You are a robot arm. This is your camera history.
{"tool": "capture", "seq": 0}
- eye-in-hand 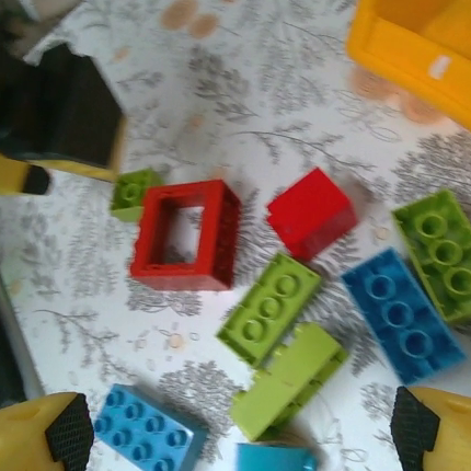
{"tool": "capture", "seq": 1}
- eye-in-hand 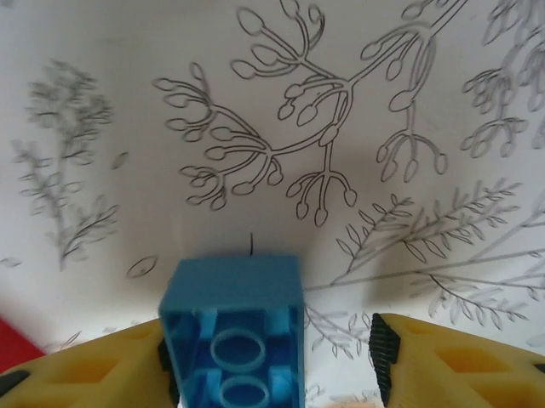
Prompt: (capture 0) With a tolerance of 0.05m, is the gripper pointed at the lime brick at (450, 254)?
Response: Nope

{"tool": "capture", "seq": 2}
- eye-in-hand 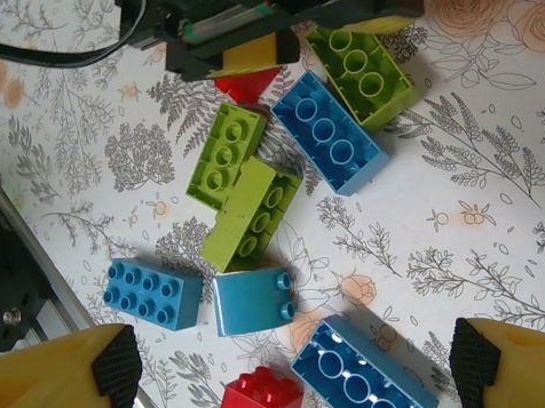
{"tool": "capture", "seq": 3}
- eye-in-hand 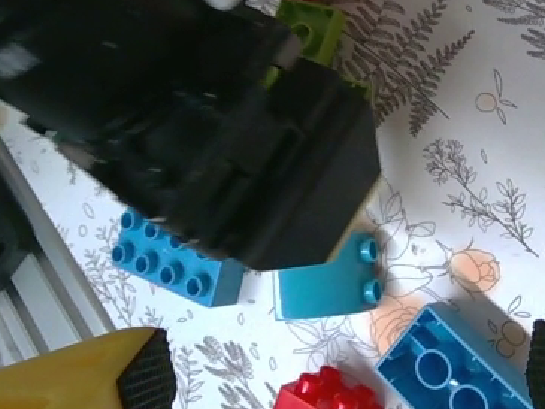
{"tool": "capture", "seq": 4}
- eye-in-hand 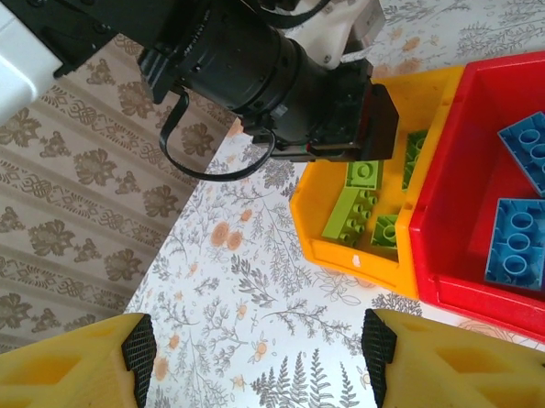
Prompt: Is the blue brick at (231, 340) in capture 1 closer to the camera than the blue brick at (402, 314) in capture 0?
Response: Yep

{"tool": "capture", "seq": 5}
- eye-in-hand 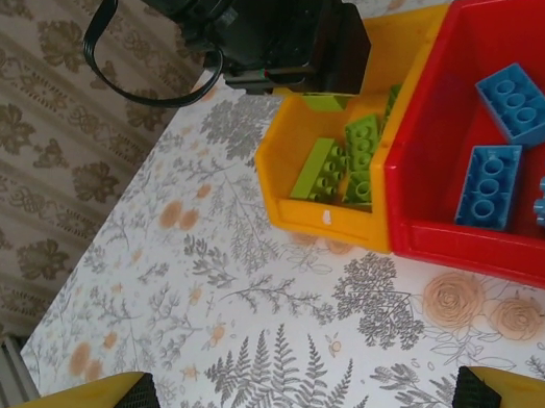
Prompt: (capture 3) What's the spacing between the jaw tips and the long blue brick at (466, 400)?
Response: Roughly 0.125m

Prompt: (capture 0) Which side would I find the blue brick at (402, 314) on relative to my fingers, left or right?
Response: Right

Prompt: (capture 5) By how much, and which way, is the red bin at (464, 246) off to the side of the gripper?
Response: Right by 0.099m

